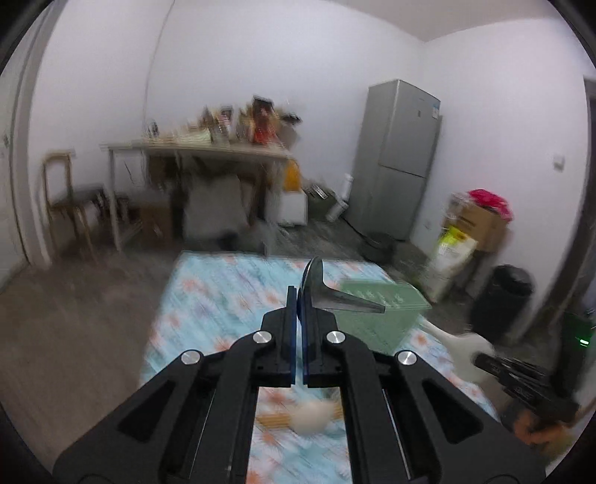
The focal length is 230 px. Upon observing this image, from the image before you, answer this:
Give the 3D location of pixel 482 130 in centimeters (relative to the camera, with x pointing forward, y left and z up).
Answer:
(138.9, -164.6, 96.4)

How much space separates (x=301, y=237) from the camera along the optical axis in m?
2.002

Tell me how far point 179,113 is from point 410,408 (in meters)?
2.712

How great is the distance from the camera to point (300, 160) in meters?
2.406

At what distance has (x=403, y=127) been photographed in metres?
1.816

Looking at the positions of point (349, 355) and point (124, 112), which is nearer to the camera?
point (349, 355)

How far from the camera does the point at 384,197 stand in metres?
2.108

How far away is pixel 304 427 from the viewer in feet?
0.693

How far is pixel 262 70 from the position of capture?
1927mm

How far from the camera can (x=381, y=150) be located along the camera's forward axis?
194.1 centimetres

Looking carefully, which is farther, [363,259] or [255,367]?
[363,259]

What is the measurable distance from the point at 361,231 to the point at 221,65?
7.645ft

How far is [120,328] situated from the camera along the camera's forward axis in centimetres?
72.2

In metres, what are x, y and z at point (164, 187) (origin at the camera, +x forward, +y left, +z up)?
(1.330, 0.915, 0.337)

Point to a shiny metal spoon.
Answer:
(328, 294)

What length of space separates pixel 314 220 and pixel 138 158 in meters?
1.875

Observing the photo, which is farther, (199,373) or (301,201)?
(301,201)

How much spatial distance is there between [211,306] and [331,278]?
28.3 cm
